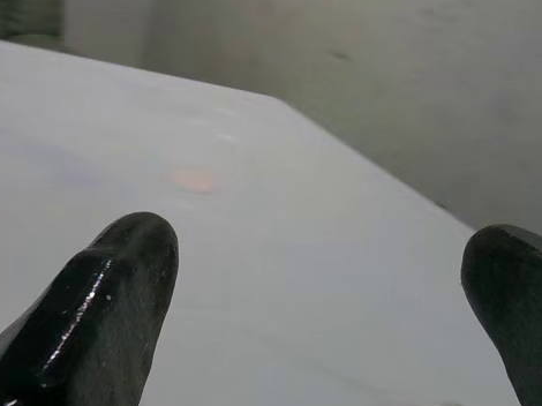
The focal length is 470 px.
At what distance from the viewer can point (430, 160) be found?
37.48 inches

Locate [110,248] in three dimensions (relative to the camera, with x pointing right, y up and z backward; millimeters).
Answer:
(-27, -8, -81)

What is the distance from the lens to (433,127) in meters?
0.949

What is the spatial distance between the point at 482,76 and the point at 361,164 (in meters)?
0.346

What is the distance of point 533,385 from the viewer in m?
0.077

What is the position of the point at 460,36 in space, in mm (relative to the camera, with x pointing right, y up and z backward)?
(379, 332, -910)

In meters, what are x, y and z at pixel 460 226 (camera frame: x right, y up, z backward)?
(0.275, -0.034, -0.665)

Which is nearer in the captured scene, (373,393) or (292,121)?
(373,393)

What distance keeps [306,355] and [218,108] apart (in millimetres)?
534

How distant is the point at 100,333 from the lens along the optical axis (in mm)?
65

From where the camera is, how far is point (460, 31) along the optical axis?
2.986 feet

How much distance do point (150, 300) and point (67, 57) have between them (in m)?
0.847

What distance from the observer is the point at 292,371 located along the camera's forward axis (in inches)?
10.62

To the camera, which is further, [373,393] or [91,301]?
[373,393]

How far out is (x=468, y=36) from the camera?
89.9 cm

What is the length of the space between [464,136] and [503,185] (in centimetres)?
12.0

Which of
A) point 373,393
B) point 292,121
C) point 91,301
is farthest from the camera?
point 292,121

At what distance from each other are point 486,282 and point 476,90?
0.903 metres

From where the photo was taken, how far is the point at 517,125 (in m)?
0.847

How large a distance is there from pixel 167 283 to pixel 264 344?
0.199 metres

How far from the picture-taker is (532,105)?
83.3 centimetres

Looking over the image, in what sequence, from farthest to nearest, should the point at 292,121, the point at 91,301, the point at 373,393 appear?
the point at 292,121 → the point at 373,393 → the point at 91,301
